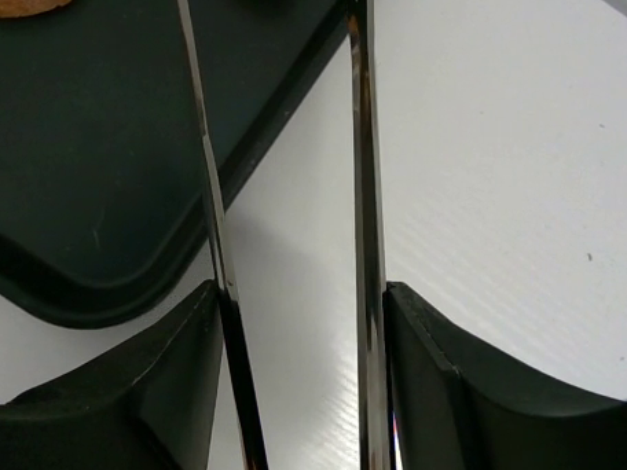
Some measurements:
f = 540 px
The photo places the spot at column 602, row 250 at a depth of 25.0cm.
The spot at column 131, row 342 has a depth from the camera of 10.1cm.
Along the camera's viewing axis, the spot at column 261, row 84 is 24.0cm out.
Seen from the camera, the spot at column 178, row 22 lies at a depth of 24.0cm.
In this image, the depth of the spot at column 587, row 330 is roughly 24.3cm.
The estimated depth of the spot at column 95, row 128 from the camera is 22.9cm.
